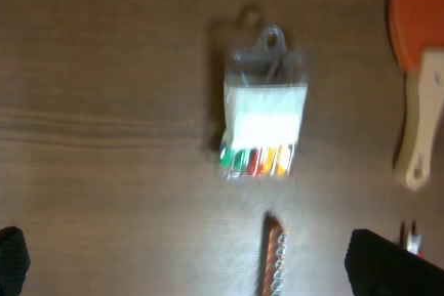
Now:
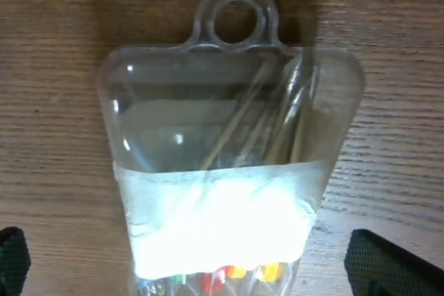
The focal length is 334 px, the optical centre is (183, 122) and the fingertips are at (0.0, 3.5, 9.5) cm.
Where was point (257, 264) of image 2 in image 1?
[279, 145]
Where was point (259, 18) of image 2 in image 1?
[280, 37]
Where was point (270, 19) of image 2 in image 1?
[282, 40]
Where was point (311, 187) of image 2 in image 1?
[299, 99]
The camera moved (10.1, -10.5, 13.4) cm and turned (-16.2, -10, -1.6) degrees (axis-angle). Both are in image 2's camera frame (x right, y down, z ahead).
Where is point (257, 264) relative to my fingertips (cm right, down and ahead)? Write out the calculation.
Same point in image 1: (279, 145)
Lens distortion: small
With the camera's turn undone = (279, 145) rotated by (16.2, 10, 1.6) degrees = (350, 51)
Parallax in y = 51 - 264 = -213 px
Pixels from centre = 51 - 122 = -71 px
Depth = (focal length * move down - pixels from centre * move ahead) / parallax = (334 * (-10.5) - (-71) * 13.4) / (-213) = (-3507 - (-951.4)) / (-213) = -2555.6 / (-213) = 12.0 cm
Right of the camera = (x - centre x) * depth / focal length = (257 - 183) * 12.0 / 334 = 2.7 cm
Down from the camera = (y - centre y) * depth / focal length = (264 - 122) * 12.0 / 334 = 5.1 cm
Offset = (right, down, depth) - fingertips = (2.7, 5.1, 12.0) - (0.0, 3.5, 9.5) = (2.7, 1.6, 2.5) cm
Between the fingers? no
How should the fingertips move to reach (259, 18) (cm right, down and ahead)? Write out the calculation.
Same point in image 1: (280, 37)
Lens distortion: small
With the camera's turn undone = (280, 37) rotated by (16.2, 10, 1.6) degrees = (370, -82)
Parallax in x = 370 - 259 = 111 px
Pixels from centre = 370 - 183 = 187 px
Depth = (focal length * move right - pixels from centre * move ahead) / parallax = (334 * 10.1 - 187 * 13.4) / 111 = (3373.4 - 2505.8) / 111 = 867.6 / 111 = 7.8 cm
Right of the camera = (x - centre x) * depth / focal length = (259 - 183) * 7.8 / 334 = 1.8 cm
Down from the camera = (y - centre y) * depth / focal length = (18 - 122) * 7.8 / 334 = -2.4 cm
Offset = (right, down, depth) - fingertips = (1.8, -2.4, 7.8) - (0.0, 3.5, 9.5) = (1.8, -5.9, -1.7) cm
Between the fingers? no
